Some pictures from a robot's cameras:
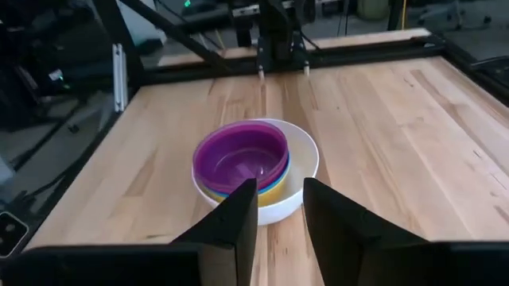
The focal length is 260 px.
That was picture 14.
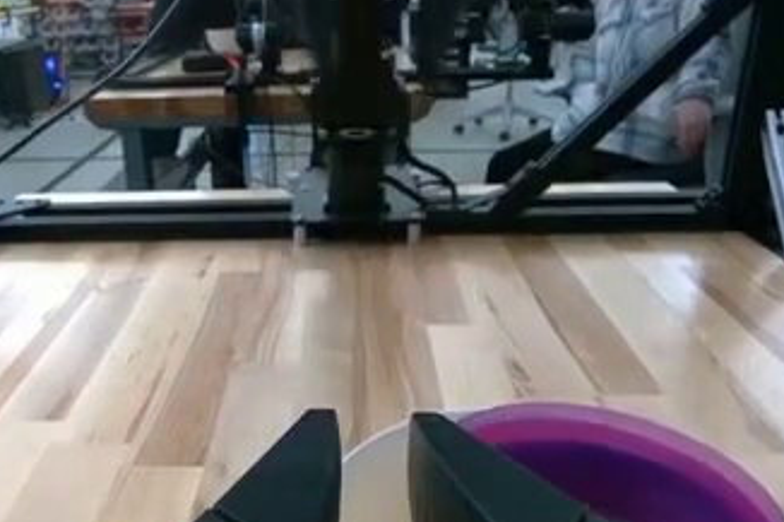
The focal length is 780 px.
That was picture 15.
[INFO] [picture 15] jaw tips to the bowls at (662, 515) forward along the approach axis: 5.8 in.
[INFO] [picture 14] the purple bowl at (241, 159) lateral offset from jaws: Left 1.3 in.
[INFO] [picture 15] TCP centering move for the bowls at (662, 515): Right 4.7 in, down 4.3 in.
